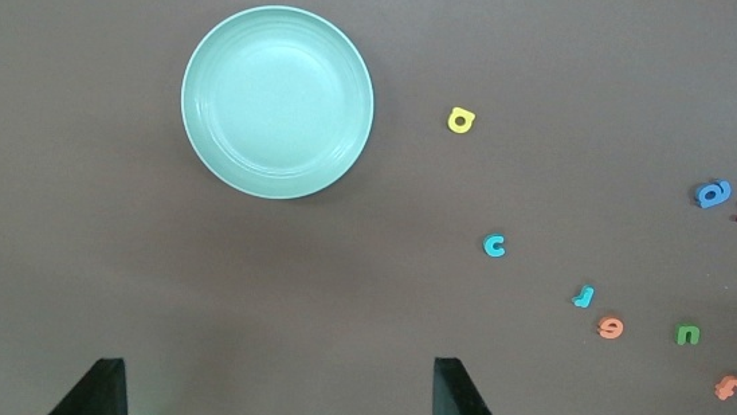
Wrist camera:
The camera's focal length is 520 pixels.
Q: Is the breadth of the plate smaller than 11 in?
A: Yes.
